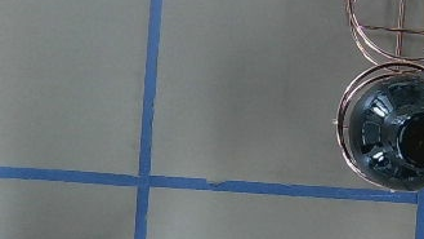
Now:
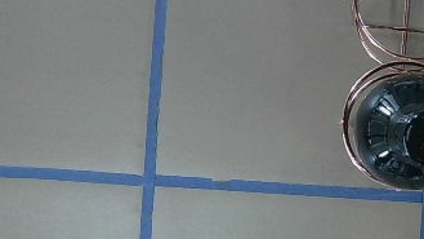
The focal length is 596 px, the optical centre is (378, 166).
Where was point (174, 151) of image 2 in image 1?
[169, 152]
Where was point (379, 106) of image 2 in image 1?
[373, 107]
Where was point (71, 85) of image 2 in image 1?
[65, 86]
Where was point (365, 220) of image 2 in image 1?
[360, 221]
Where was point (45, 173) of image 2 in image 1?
[39, 174]
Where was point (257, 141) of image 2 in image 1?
[251, 142]
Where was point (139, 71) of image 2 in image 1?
[134, 72]
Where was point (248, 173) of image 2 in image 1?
[242, 174]
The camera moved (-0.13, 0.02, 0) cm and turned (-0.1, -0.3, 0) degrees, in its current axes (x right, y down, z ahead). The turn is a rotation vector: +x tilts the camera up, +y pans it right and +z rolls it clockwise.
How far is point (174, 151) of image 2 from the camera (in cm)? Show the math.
In image 1: (169, 152)
Lens distortion: small
Corrected for the turn = (169, 152) rotated by (0.1, 0.3, 0) degrees = (172, 151)
Parallax in x = 172 - 174 = -2 px, too small to triangulate
Estimated depth ~ 51.9 cm
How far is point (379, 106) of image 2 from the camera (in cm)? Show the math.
In image 1: (373, 107)
Lens distortion: small
Corrected for the turn = (373, 107) rotated by (0.1, 0.3, 0) degrees = (376, 106)
Parallax in x = 376 - 379 = -3 px, too small to triangulate
Estimated depth ~ 36.0 cm
